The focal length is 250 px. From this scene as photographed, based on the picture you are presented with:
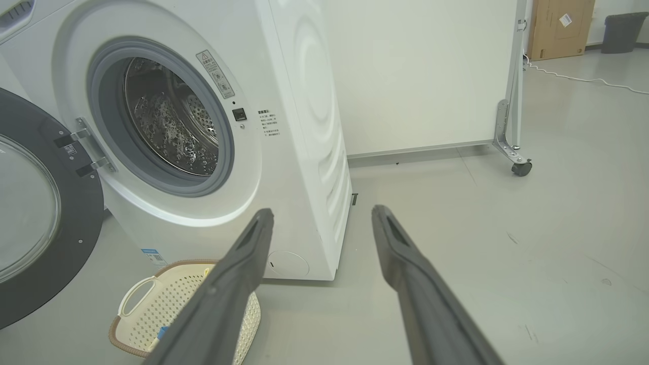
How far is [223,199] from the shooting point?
0.59 meters

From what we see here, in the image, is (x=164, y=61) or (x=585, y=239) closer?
(x=164, y=61)

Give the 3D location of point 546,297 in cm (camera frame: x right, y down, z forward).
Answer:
(47.5, 24.9, 51.8)

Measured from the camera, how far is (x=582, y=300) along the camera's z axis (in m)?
0.49

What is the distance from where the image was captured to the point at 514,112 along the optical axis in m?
0.99

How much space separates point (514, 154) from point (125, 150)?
1216 mm

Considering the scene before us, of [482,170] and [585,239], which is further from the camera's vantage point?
[482,170]

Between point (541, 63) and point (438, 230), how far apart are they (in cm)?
242.9

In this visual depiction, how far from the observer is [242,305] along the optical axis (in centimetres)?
7.7

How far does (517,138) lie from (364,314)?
38.31 inches

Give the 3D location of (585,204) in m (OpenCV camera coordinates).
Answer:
(0.762, 0.070, 0.704)

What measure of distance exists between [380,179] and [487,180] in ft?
1.29

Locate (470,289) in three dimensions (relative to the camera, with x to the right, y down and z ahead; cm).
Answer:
(34.0, 25.1, 57.6)

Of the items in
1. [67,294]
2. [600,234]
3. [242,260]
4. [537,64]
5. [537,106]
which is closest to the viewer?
[242,260]

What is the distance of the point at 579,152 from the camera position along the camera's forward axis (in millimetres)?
928

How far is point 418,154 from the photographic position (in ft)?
3.91

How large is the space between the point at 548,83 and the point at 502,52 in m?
1.19

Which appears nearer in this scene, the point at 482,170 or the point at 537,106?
the point at 482,170

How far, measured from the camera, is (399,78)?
966 millimetres

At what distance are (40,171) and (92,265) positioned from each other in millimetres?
734

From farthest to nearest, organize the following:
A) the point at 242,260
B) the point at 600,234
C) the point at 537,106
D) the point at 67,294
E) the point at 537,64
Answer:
the point at 537,64 → the point at 537,106 → the point at 67,294 → the point at 600,234 → the point at 242,260

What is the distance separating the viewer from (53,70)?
478 mm

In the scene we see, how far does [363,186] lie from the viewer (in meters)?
1.06
